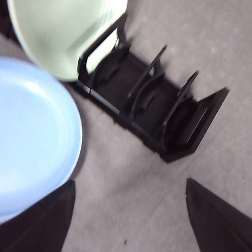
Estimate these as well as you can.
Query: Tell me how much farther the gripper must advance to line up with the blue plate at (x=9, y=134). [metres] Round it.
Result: Around 0.19 m.
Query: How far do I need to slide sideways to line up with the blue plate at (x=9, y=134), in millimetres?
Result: 157 mm left.
